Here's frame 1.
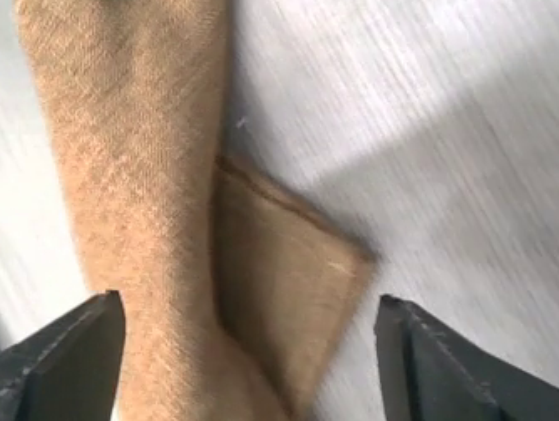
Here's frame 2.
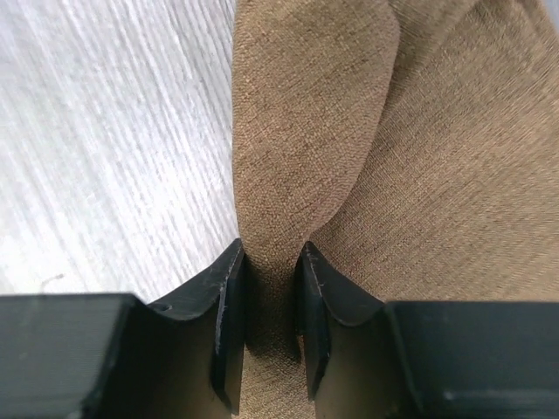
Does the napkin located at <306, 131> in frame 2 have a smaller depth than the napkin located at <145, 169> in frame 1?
yes
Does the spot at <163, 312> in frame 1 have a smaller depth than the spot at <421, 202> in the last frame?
no
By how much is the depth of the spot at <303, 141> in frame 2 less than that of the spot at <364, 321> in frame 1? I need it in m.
0.065 m
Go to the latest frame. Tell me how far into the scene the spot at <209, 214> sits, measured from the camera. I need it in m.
about 0.154 m
